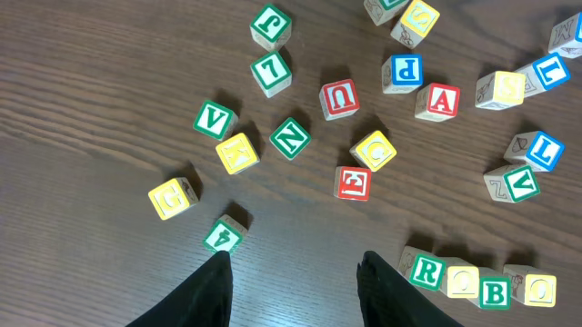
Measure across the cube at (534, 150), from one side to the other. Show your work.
Actual size ≈ 3.4 cm
Opposite edges: (528, 164), (544, 133)
Apparent size = sqrt((544 - 528)^2 + (164 - 133)^2) = 35 px
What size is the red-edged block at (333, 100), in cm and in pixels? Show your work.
Actual size ≈ 3.4 cm
Opposite edges: (321, 104), (356, 95)
Apparent size = sqrt((356 - 321)^2 + (104 - 95)^2) = 36 px
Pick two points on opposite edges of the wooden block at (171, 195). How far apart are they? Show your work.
Actual size ≈ 3.0 cm
Opposite edges: (165, 183), (181, 212)
Apparent size = sqrt((181 - 165)^2 + (212 - 183)^2) = 33 px
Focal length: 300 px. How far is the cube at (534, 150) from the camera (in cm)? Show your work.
Distance from the camera = focal length * actual size / apparent size = 300 * 3.4 / 35 = 29.1 cm
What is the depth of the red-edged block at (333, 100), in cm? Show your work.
Distance from the camera = focal length * actual size / apparent size = 300 * 3.4 / 36 = 28.3 cm
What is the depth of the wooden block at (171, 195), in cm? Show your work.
Distance from the camera = focal length * actual size / apparent size = 300 * 3.0 / 33 = 27.3 cm
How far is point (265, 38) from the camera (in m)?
0.282
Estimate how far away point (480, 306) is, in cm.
27.8
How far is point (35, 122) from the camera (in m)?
0.304
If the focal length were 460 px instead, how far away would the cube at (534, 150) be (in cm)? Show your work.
Distance from the camera = focal length * actual size / apparent size = 460 * 3.4 / 35 = 44.7 cm
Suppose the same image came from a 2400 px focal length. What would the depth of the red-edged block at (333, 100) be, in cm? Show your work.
Distance from the camera = focal length * actual size / apparent size = 2400 * 3.4 / 36 = 226.7 cm
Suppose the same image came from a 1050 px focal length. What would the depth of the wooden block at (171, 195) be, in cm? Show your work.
Distance from the camera = focal length * actual size / apparent size = 1050 * 3.0 / 33 = 95.5 cm
